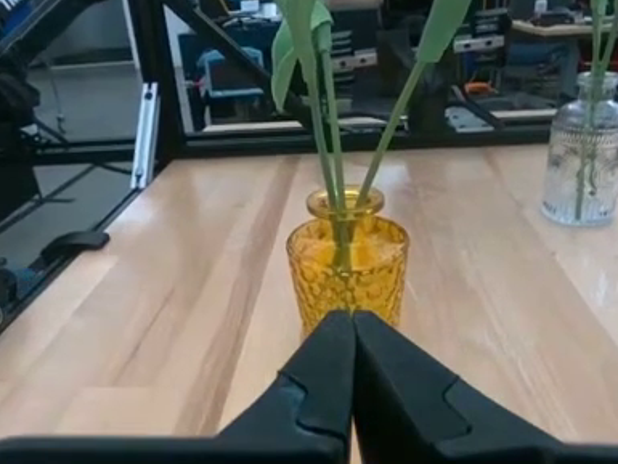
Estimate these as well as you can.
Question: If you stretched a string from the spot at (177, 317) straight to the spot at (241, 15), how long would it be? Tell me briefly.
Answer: ~2565 millimetres

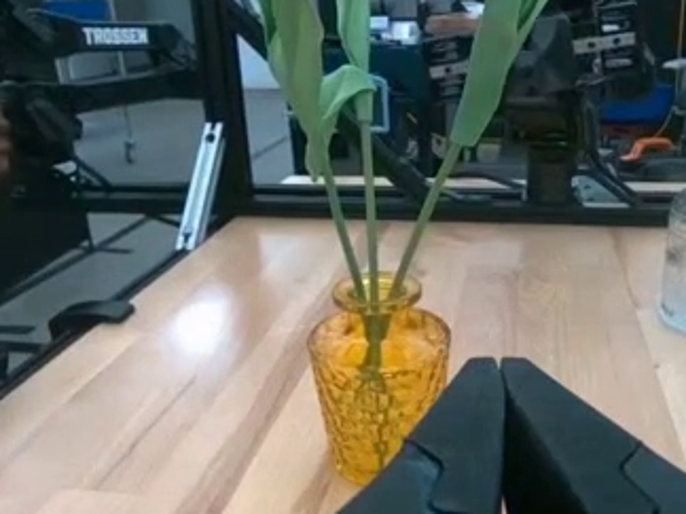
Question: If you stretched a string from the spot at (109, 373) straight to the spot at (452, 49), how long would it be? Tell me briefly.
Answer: ~373 millimetres

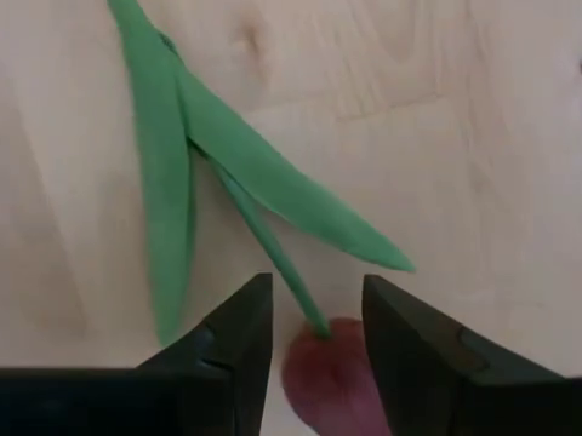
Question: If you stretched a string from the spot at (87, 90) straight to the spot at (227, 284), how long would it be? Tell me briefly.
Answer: ~76 millimetres

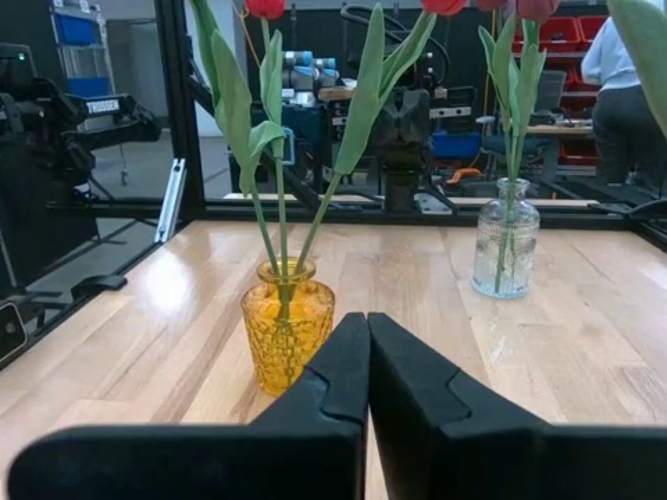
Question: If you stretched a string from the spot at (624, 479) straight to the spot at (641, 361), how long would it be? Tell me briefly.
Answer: ~440 millimetres

